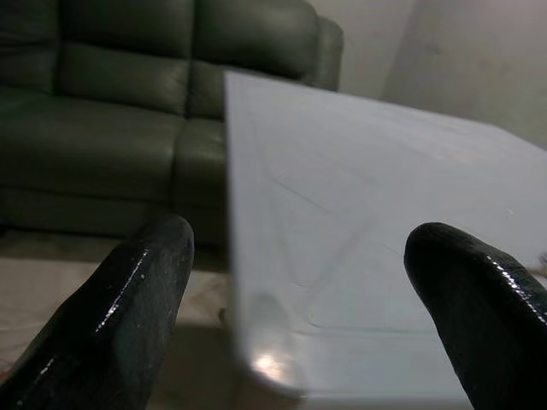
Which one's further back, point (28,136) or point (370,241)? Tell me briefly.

Point (28,136) is the farther one.

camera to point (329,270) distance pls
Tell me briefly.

22.2 cm.

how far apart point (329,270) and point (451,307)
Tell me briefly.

It comes to 14.2 cm.

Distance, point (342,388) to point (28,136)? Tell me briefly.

Somewhere around 111.8 cm.

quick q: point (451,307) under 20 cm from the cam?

yes

